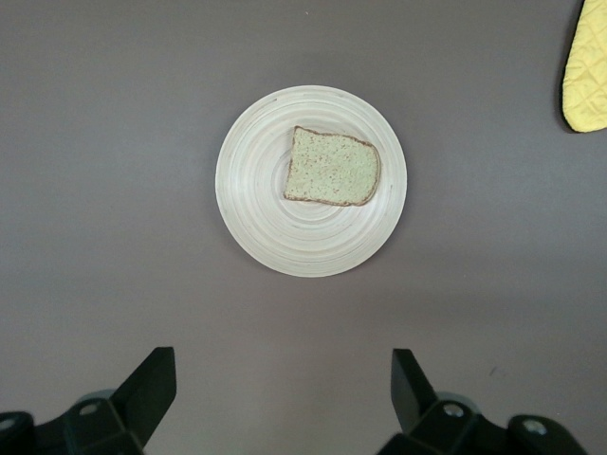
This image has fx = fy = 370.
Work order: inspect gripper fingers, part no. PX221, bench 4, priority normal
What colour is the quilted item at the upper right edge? Yellow
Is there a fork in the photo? No, there isn't.
Please compute the straight-line distance between the plate at pixel <255, 199> and the toast at pixel <332, 169>. No need to be exact. Spell it out. Fourteen centimetres
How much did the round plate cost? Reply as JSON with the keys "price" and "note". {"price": null, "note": "The price can't be told from the photo."}
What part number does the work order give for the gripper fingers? PX221
